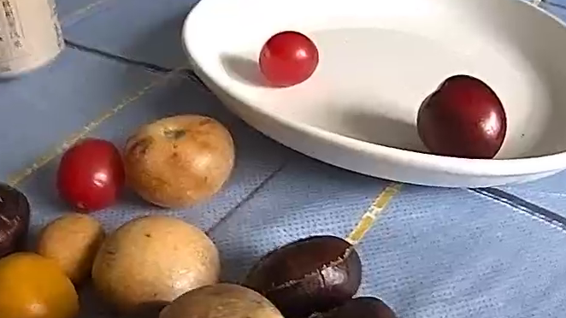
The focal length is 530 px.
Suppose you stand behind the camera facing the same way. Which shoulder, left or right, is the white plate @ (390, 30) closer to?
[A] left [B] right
B

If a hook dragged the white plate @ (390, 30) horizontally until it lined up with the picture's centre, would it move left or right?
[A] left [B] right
A

